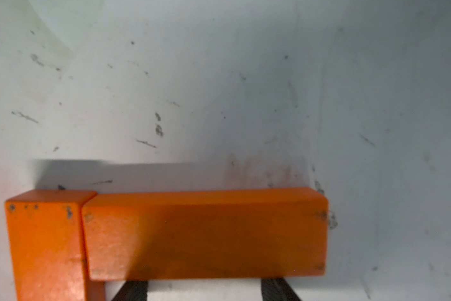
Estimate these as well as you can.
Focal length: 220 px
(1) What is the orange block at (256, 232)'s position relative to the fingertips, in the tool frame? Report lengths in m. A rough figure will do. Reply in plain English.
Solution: Travel 0.02 metres to the right, 0.03 metres up and 0.01 metres back.
